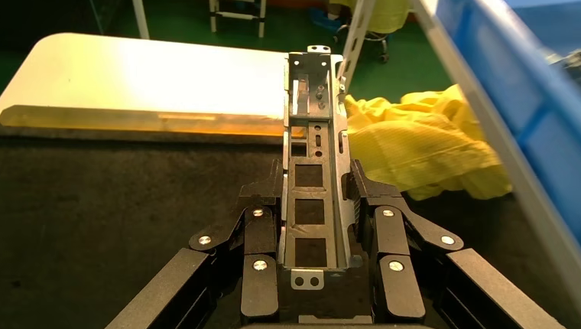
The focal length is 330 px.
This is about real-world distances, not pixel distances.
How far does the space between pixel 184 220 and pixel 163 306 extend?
0.366 metres

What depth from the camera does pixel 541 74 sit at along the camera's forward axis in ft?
0.607

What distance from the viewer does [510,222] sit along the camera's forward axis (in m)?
0.598

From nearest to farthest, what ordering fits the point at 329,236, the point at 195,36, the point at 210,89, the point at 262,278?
the point at 262,278, the point at 329,236, the point at 210,89, the point at 195,36

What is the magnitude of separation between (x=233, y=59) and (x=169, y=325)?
64.3cm

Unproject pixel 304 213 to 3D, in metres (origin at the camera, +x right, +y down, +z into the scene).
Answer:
(0.006, 0.020, 0.132)

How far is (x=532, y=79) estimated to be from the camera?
19.2cm

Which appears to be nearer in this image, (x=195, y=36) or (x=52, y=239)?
(x=52, y=239)

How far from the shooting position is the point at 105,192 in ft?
1.409

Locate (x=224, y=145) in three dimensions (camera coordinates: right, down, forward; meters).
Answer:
(-0.099, -0.028, 0.502)

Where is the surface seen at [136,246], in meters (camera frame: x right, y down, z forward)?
(-0.181, 0.097, 0.395)

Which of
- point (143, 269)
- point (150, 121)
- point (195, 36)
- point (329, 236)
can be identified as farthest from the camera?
point (195, 36)

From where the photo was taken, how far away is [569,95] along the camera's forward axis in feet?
0.566

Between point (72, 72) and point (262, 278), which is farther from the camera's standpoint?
point (72, 72)

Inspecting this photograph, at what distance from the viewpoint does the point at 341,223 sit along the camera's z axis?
0.415 feet

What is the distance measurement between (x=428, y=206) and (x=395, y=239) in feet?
1.814

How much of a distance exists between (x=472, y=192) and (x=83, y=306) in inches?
22.64

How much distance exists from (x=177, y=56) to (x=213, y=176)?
30.4 centimetres

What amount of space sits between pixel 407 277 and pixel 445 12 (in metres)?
0.289

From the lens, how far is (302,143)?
151 mm

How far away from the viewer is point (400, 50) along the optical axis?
2418mm

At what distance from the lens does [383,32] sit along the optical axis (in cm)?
207.3

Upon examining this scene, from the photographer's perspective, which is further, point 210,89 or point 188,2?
point 188,2
